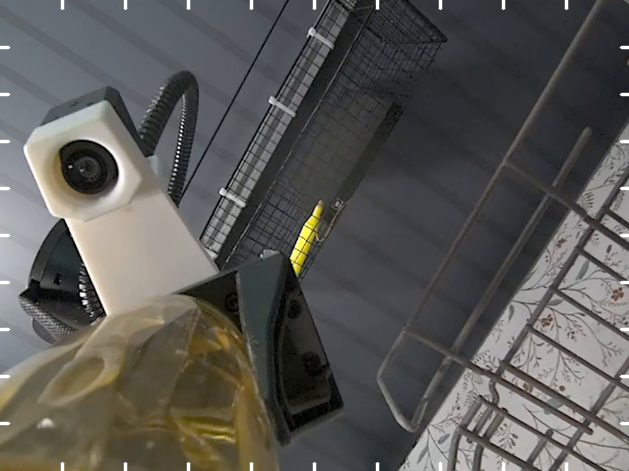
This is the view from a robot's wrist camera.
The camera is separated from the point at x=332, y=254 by 29.5 inches.
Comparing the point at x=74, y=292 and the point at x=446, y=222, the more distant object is the point at x=446, y=222.
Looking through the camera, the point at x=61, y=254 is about 11.0 inches away.
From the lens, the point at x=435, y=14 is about 28.4 inches away.
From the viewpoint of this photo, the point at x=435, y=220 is 30.0 inches away.
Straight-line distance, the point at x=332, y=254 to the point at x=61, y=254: 19.5 inches.
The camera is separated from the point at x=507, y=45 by 29.1 inches.
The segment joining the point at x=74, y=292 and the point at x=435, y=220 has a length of 22.3 inches.
